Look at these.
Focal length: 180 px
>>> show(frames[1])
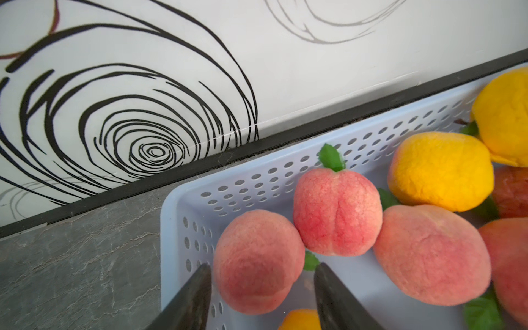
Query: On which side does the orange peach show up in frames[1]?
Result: right
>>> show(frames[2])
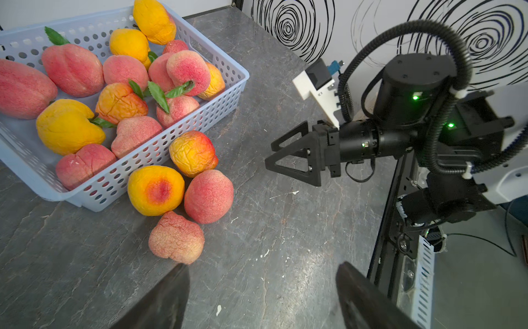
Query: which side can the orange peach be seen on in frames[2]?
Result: left
